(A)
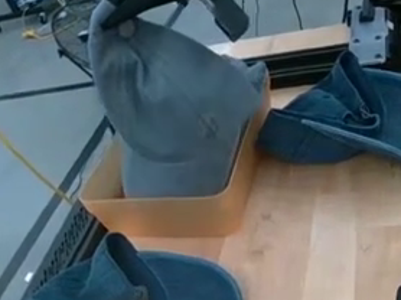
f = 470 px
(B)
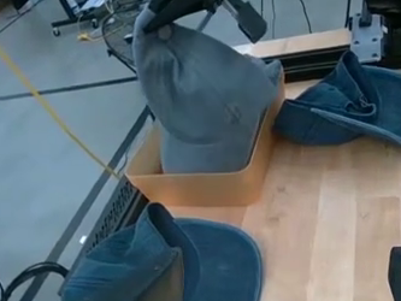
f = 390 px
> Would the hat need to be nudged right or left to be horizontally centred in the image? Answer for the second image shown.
left
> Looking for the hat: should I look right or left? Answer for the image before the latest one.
right
